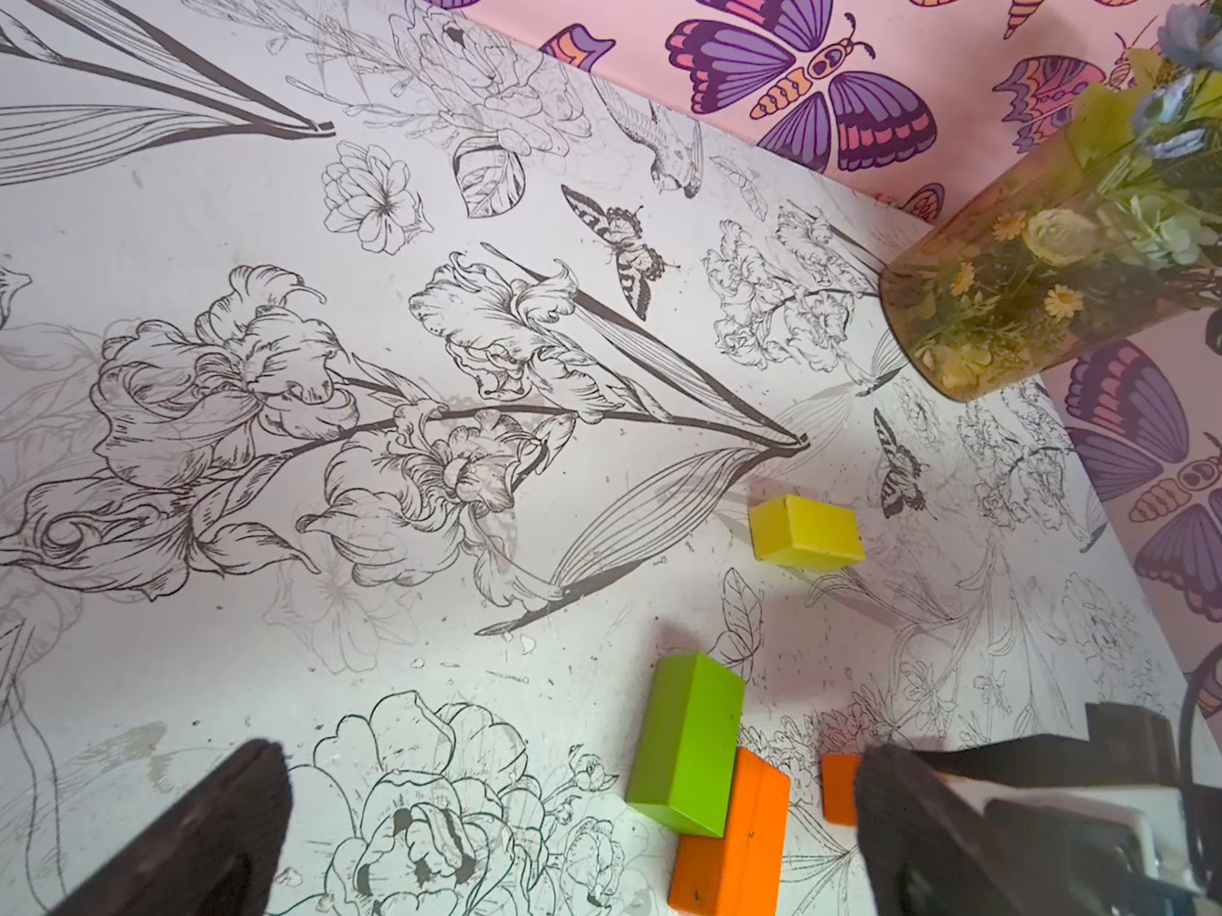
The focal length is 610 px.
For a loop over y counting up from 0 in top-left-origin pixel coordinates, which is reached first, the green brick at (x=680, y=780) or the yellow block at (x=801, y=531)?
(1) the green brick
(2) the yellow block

2

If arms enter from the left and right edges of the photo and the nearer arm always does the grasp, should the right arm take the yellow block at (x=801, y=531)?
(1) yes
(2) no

1

